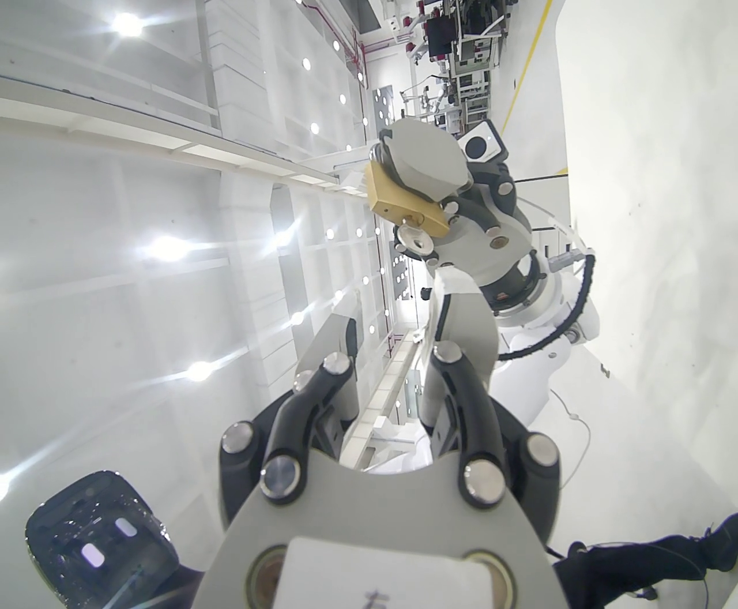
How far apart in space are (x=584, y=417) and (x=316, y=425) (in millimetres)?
2548

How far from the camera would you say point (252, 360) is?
13.278 ft

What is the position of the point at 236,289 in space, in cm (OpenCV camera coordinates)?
(-192.3, 3.4, 386.2)

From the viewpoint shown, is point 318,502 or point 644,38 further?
point 644,38

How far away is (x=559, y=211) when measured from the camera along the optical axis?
1870 mm

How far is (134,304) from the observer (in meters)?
2.680

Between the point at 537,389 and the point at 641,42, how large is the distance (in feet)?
1.366

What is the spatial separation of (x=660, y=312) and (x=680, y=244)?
8.2 centimetres

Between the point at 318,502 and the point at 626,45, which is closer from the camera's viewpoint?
the point at 318,502

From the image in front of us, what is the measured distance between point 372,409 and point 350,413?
21.327ft

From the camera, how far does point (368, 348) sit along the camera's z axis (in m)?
6.662

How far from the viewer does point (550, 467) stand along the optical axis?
0.074 meters

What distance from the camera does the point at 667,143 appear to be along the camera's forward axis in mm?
264

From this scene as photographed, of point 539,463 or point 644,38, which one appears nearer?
point 539,463

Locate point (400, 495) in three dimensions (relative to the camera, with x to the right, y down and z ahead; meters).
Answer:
(0.007, 0.051, 0.066)

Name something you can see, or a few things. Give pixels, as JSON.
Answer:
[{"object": "silver key", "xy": [417, 240]}, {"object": "small brass padlock", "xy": [398, 198]}]

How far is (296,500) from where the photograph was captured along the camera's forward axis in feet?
0.212

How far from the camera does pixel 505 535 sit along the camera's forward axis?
0.058 metres
